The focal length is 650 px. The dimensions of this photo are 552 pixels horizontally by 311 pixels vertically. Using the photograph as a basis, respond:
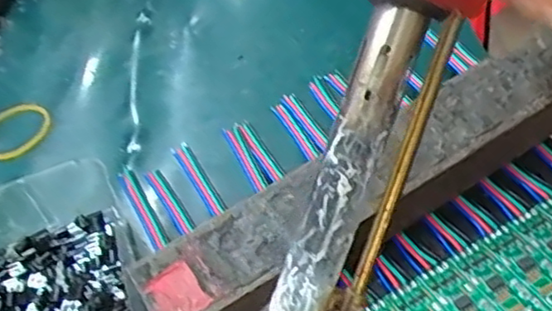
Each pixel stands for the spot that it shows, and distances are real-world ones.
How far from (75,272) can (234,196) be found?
69 millimetres

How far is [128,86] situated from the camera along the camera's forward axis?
0.317 metres

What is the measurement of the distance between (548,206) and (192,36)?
7.72 inches

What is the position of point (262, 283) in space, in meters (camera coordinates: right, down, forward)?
(-0.004, 0.037, 0.190)

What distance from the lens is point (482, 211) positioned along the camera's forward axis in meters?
0.217

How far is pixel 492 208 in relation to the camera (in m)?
0.217

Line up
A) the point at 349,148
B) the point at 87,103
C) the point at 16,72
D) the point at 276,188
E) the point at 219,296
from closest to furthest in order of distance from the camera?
the point at 349,148 → the point at 219,296 → the point at 276,188 → the point at 87,103 → the point at 16,72

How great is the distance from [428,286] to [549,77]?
8.5 cm

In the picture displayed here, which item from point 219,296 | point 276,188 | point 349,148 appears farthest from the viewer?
point 276,188

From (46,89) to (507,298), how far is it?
237mm

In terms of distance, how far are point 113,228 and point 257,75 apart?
0.337 feet

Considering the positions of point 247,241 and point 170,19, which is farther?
point 170,19

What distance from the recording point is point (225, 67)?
31.5 centimetres

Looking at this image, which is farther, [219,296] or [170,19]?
[170,19]

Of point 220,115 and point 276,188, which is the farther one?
point 220,115

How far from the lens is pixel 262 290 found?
19.0 centimetres

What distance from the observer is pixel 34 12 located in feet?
1.221

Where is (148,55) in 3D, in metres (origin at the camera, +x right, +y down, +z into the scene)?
(-0.064, -0.050, 0.330)

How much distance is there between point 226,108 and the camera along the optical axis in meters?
0.295

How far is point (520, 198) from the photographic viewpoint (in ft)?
0.717

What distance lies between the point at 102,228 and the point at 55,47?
137 millimetres

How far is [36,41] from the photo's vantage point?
14.00 inches

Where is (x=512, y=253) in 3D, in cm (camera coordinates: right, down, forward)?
(7.4, 3.1, 20.4)
